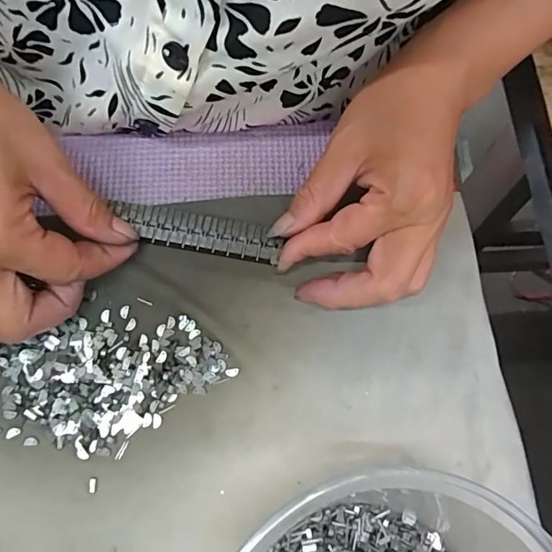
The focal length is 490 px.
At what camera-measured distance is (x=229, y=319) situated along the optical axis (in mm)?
253

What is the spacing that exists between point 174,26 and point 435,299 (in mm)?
186

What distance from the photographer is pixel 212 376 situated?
0.795 feet

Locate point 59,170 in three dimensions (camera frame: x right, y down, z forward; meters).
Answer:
(-0.095, -0.046, 0.214)

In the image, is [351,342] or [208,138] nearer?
[351,342]

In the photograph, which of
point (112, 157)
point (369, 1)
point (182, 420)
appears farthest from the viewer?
point (112, 157)

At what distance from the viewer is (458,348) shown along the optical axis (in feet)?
0.85

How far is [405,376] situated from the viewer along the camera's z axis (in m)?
0.25

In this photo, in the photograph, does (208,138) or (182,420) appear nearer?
(182,420)

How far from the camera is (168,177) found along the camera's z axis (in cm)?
27.8

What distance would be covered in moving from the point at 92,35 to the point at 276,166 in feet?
0.38

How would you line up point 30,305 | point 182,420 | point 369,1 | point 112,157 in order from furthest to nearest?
point 112,157
point 182,420
point 30,305
point 369,1

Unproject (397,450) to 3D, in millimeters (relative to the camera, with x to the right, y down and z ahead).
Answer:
(60, 86, 239)

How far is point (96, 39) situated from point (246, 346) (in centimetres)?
16.4

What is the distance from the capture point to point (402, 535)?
22.2 centimetres

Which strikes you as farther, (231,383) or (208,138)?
(208,138)

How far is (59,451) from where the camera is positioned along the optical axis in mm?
227

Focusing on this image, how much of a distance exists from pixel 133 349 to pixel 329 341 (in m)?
0.10

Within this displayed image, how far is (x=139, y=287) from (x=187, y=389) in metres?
0.06

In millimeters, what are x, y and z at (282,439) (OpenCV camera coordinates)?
(3, 79, 235)

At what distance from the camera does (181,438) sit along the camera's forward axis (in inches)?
9.25

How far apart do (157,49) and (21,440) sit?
19.0 centimetres

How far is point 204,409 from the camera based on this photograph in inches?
9.41
